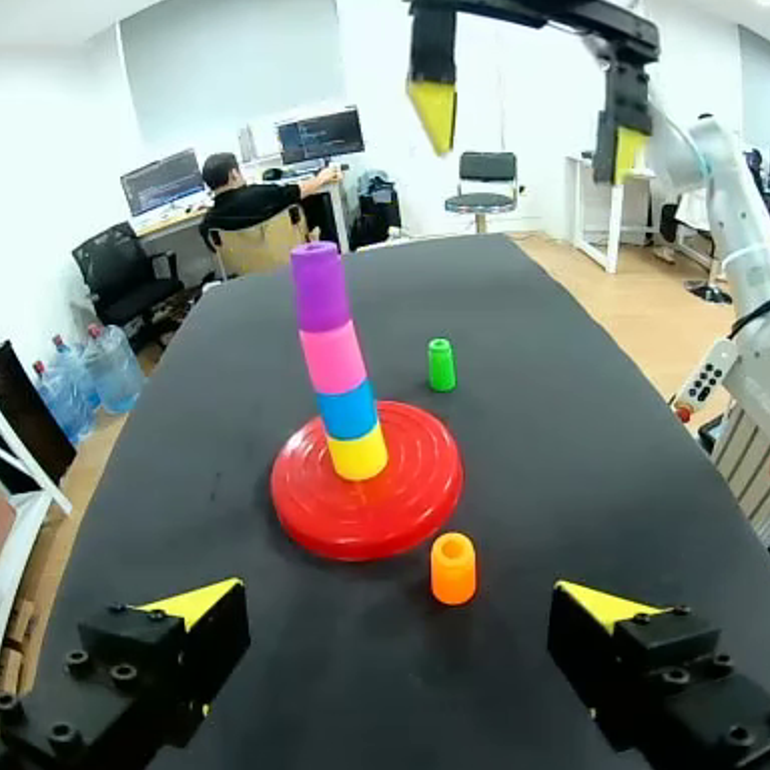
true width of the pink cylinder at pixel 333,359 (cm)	3.8
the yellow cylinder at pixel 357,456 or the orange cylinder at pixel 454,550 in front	orange cylinder
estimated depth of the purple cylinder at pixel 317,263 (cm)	24.1
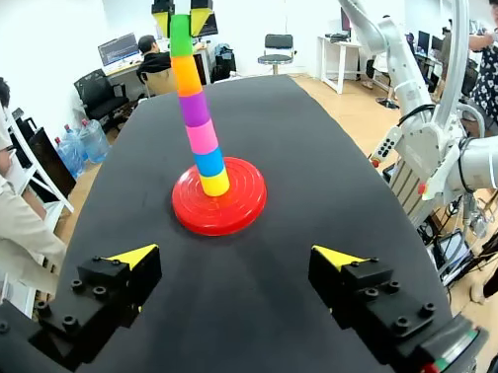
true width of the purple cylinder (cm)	3.4
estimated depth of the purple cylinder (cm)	25.5
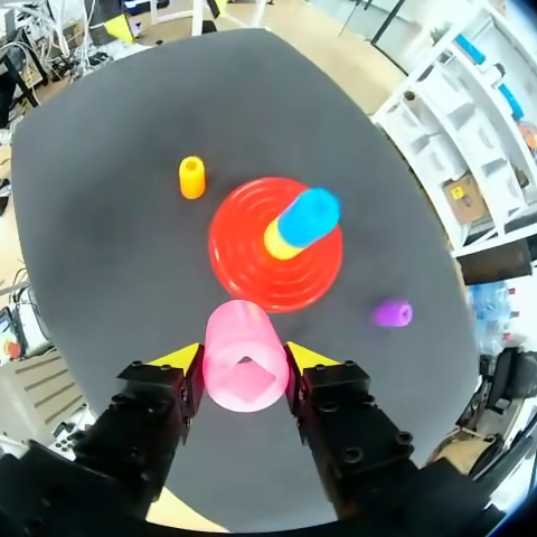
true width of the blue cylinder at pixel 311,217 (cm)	3.8
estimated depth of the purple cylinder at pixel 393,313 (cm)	28.2
